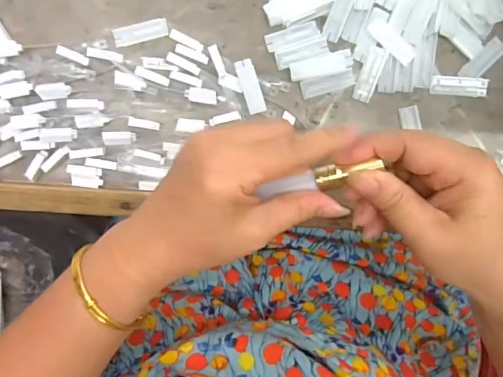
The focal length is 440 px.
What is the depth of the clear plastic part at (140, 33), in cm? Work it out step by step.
Edge pixels: (113, 39), (167, 25)
Real size ≈ 4.2 cm
Apparent size = sqrt((167 - 113)^2 + (39 - 25)^2) = 56 px
Depth = focal length * real size / apparent size = 440 * 4.2 / 56 = 33.0 cm
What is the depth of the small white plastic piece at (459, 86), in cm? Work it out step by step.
Edge pixels: (430, 84), (487, 88)
Real size ≈ 4.4 cm
Apparent size = sqrt((487 - 430)^2 + (88 - 84)^2) = 57 px
Depth = focal length * real size / apparent size = 440 * 4.4 / 57 = 34.0 cm
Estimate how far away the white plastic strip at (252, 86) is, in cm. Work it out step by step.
Edge pixels: (241, 60), (259, 113)
Real size ≈ 4.3 cm
Apparent size = sqrt((259 - 241)^2 + (113 - 60)^2) = 56 px
Depth = focal length * real size / apparent size = 440 * 4.3 / 56 = 33.8 cm
